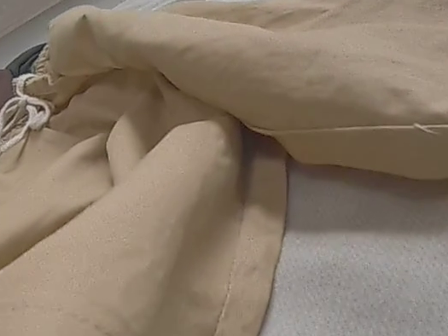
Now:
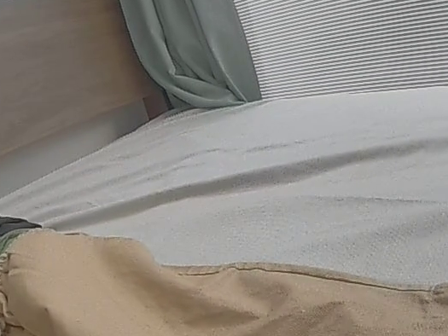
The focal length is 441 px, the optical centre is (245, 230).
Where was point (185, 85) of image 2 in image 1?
out of view
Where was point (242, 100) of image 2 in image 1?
out of view
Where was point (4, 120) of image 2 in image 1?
out of view
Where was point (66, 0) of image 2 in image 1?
out of view
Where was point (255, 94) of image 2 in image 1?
out of view
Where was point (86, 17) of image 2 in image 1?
out of view
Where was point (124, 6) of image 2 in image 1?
out of view
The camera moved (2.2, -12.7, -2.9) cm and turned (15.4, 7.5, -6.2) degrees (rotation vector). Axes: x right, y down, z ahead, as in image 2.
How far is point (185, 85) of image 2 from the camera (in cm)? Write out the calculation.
In image 1: out of view, so can't triangulate
Depth by eye ≈ 131.7 cm
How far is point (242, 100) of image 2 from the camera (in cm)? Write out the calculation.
In image 1: out of view, so can't triangulate
Depth by eye ≈ 135.8 cm
